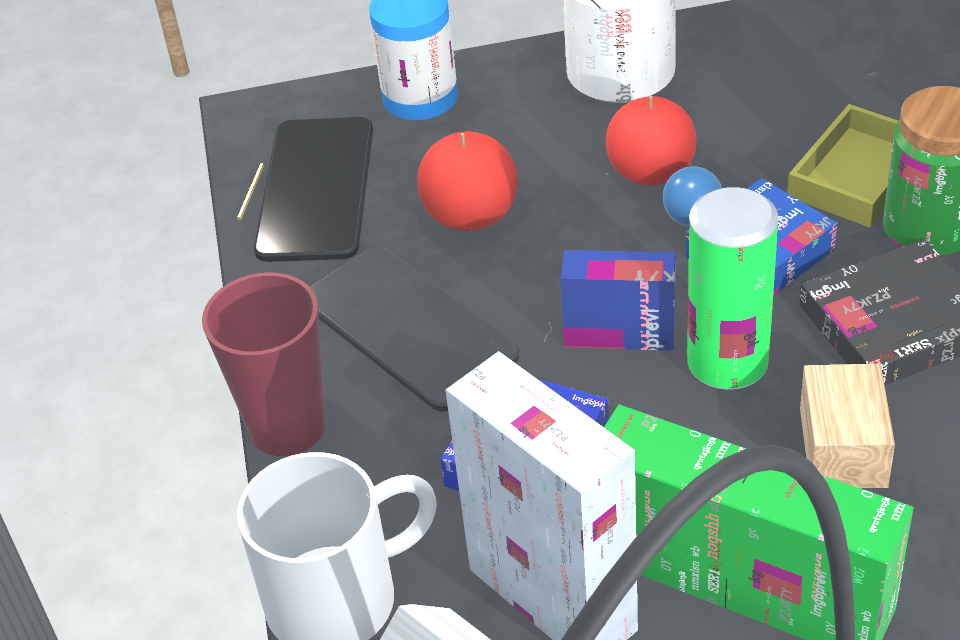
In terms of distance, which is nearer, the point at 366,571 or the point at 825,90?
the point at 366,571

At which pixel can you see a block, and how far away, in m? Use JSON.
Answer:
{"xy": [847, 423], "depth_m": 0.991}

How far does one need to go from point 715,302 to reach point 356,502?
252 millimetres

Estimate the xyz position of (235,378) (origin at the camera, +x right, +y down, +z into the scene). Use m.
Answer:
(-0.149, 0.036, 1.005)

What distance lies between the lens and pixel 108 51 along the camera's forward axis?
297.7 cm

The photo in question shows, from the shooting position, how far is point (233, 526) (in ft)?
7.176

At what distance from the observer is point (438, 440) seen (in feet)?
3.482

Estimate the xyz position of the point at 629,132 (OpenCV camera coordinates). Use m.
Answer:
(0.107, -0.134, 1.182)

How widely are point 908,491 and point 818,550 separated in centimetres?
15.4

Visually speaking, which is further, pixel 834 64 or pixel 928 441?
pixel 834 64

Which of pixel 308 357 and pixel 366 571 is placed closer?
pixel 366 571

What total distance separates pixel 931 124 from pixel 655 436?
12.47 inches

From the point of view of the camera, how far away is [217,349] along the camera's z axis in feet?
3.249

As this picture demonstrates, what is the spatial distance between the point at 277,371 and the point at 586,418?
0.229 metres

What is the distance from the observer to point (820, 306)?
42.89 inches

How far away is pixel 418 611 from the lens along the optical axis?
1.494 feet

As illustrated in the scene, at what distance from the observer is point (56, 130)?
2824 mm

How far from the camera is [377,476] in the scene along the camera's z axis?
3.426 ft

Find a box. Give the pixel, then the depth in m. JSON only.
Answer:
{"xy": [890, 310], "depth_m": 1.081}
